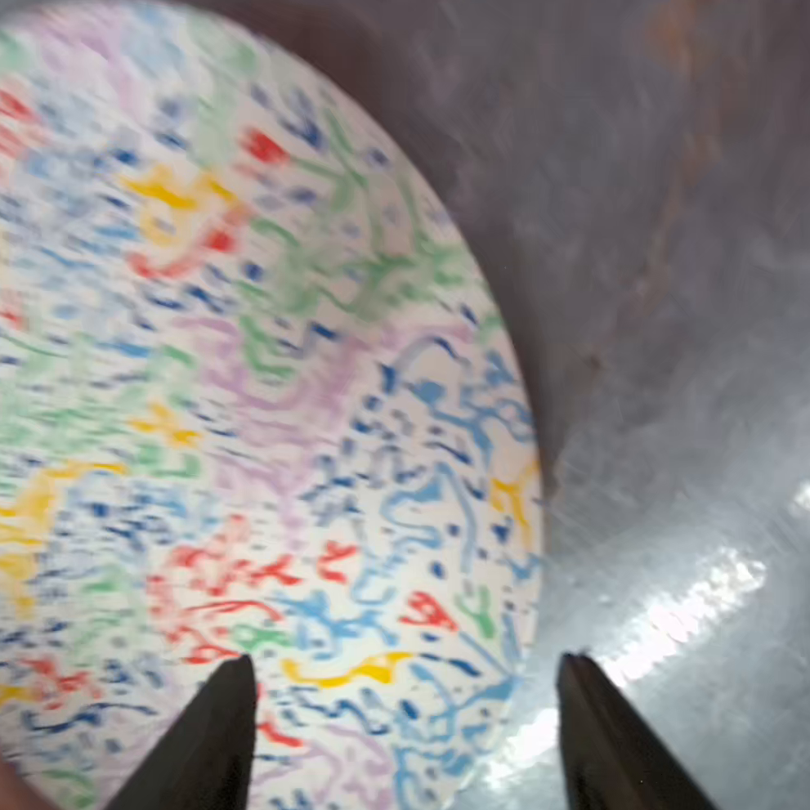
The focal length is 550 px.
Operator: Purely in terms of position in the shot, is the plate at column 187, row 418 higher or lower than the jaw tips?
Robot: higher
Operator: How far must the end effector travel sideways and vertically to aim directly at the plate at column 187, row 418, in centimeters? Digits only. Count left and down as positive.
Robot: (6.6, -0.2)
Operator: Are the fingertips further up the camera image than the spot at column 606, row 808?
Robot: yes
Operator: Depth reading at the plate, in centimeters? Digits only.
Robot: 17.0
